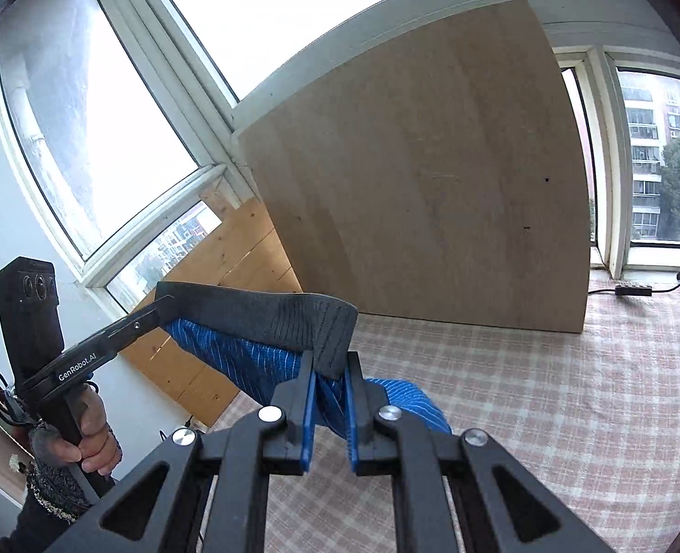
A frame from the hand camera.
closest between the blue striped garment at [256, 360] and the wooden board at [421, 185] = the blue striped garment
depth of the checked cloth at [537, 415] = 250 mm
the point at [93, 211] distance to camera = 449 mm
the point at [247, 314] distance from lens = 158 mm
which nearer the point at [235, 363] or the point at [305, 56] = the point at [235, 363]
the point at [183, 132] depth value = 564 mm
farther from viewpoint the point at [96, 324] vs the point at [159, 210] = the point at [159, 210]
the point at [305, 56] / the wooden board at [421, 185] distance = 271 mm
